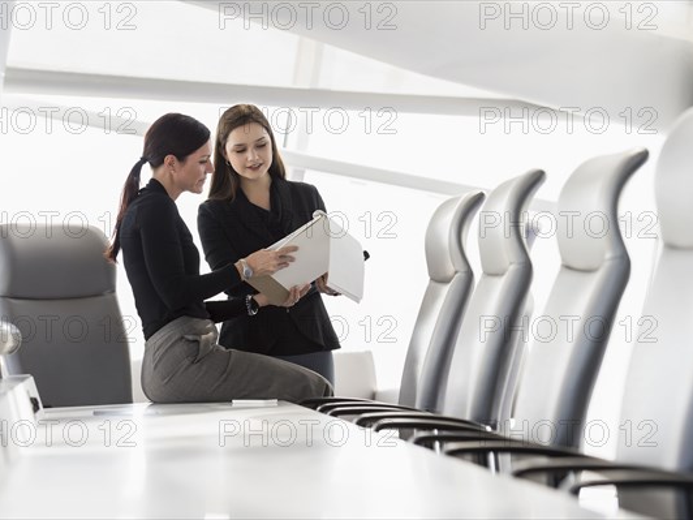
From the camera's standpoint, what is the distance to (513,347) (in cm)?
378

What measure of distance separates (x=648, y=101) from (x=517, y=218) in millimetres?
4672

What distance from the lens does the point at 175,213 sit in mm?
3775

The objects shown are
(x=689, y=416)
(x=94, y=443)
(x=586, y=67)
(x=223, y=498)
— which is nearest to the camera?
(x=223, y=498)

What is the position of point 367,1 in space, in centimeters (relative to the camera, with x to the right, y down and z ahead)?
(14, -162, 680)

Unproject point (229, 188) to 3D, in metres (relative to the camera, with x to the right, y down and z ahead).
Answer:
(-0.50, -0.31, 4.66)

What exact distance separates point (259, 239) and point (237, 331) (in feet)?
1.39

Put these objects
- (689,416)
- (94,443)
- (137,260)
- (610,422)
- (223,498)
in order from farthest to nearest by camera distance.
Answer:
(610,422)
(137,260)
(94,443)
(689,416)
(223,498)

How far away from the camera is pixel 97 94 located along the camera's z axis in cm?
743

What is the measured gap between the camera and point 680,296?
2.50m

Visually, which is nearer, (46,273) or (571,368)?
(571,368)

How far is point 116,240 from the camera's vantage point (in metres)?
4.02

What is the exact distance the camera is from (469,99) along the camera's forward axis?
28.3 feet

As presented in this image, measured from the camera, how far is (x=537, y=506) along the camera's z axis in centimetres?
178

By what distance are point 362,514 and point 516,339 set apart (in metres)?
2.12

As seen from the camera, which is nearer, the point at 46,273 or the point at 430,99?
the point at 46,273

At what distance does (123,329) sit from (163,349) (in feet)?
4.40

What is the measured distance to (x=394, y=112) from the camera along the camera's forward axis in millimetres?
8438

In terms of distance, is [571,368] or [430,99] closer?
[571,368]

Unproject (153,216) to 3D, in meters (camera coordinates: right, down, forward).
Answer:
(-0.66, -0.15, 3.71)

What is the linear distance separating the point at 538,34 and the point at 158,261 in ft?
15.2

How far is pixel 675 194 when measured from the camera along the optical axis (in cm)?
258

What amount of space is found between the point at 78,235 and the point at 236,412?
173 cm
